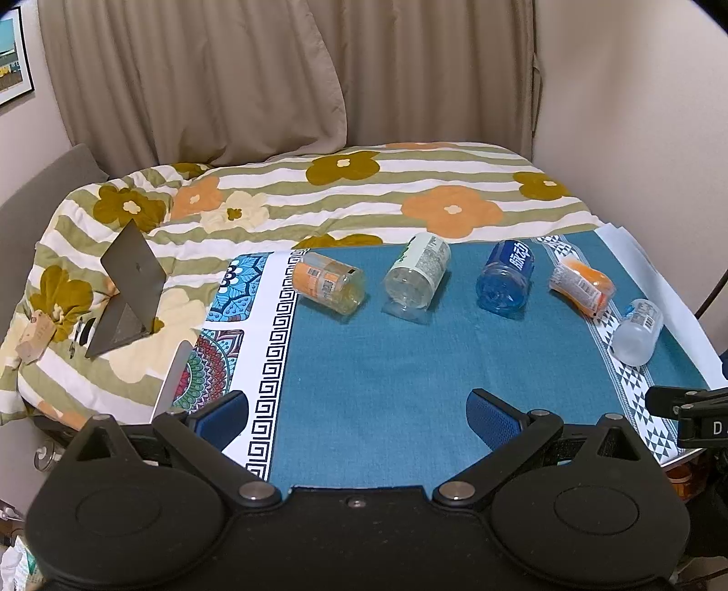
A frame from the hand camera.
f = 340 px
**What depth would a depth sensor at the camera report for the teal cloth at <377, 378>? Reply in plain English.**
It's 36.5 centimeters away.

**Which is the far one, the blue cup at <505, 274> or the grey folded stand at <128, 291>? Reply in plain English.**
The grey folded stand is the more distant one.

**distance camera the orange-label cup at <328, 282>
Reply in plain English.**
That's 39.9 centimeters.

